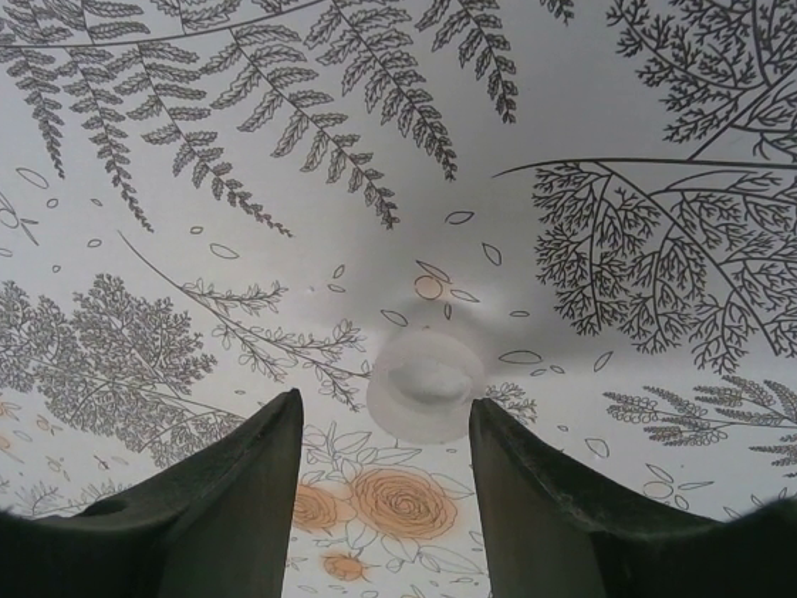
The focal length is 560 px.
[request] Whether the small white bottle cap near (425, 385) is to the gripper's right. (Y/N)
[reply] Y.
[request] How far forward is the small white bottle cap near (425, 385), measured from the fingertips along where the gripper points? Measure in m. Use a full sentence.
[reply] Projected onto the approach axis, the distance from the fingertips to the small white bottle cap near (425, 385) comes to 0.014 metres.
